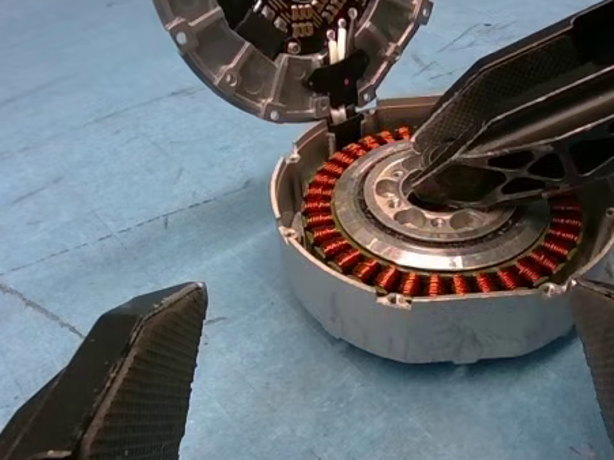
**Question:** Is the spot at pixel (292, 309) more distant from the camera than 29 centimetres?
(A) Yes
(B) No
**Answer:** B

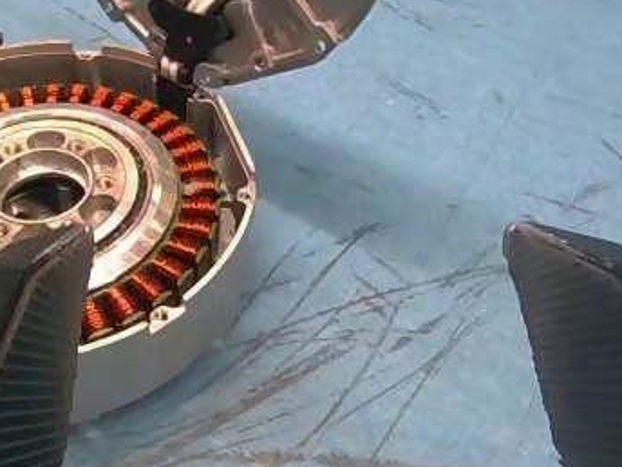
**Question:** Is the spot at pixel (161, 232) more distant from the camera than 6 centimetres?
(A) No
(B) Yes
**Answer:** B

